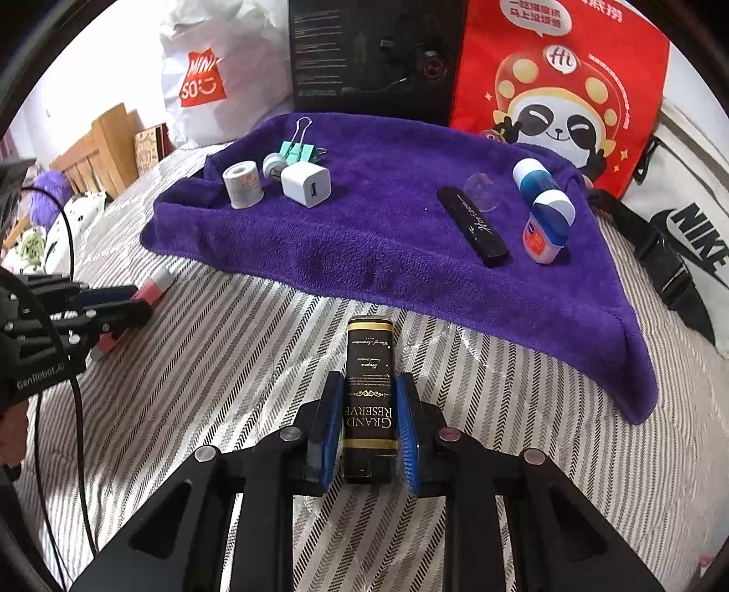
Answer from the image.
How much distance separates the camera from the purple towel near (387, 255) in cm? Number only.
12.5
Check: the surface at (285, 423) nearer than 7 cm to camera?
No
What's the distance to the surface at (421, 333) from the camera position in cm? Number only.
14.2
